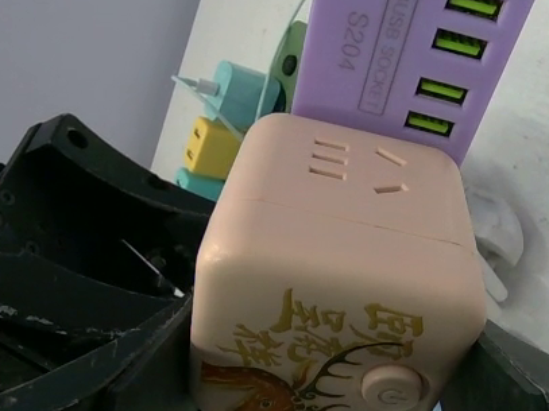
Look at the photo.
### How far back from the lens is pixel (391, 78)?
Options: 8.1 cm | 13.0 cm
13.0 cm

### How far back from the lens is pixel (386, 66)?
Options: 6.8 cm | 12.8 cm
12.8 cm

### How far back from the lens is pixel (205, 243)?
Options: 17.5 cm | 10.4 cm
10.4 cm

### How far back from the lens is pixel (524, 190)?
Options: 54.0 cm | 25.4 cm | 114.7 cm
25.4 cm

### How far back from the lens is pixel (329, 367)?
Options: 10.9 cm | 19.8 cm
10.9 cm

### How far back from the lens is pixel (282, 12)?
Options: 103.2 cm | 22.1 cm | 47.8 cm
47.8 cm

